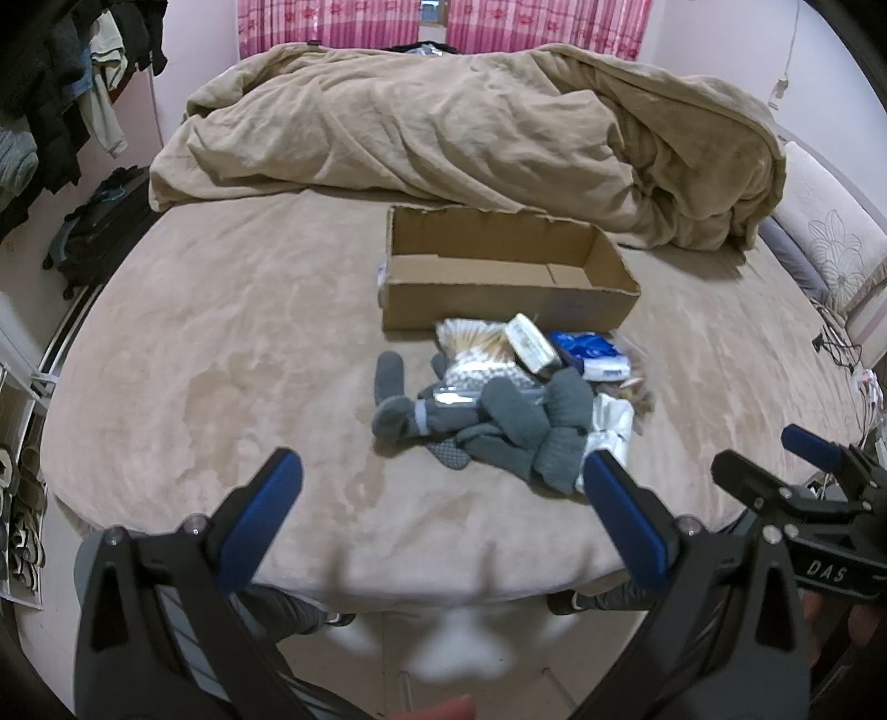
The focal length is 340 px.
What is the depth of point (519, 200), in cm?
44.5
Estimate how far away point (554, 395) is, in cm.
24.5
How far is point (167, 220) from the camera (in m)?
0.417
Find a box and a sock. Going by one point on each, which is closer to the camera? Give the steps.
Box: pixel (460, 261), depth ≈ 38.7 cm
Sock: pixel (525, 423), depth ≈ 23.8 cm
Comparison: 23.8 < 38.7
Answer: sock
